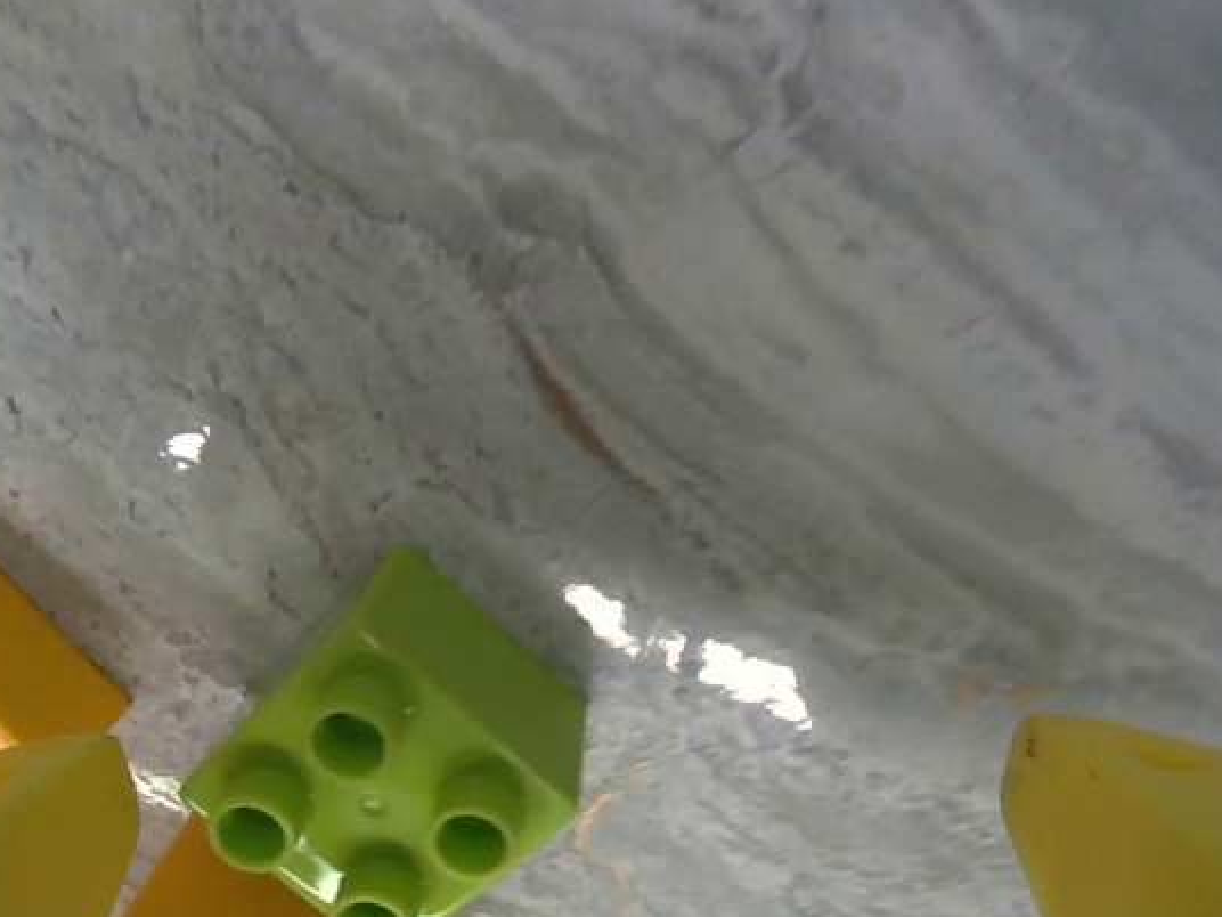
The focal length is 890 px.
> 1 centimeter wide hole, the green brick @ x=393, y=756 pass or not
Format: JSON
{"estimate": false}
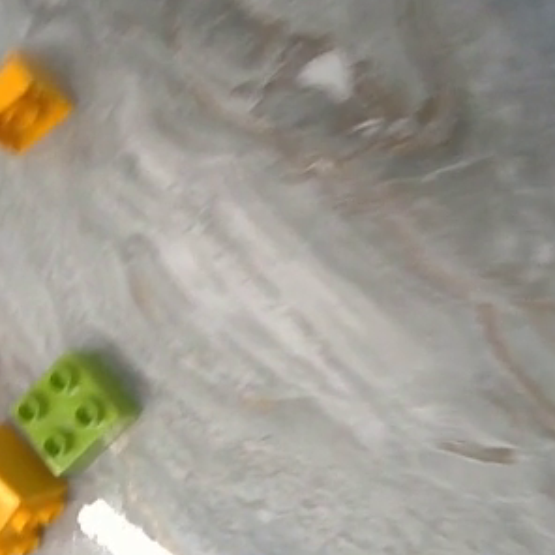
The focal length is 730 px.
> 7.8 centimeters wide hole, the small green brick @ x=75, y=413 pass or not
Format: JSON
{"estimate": true}
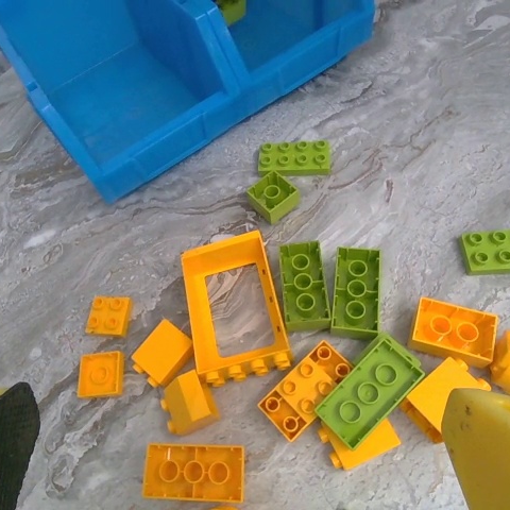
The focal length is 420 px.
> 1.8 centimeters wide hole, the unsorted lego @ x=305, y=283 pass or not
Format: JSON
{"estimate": false}
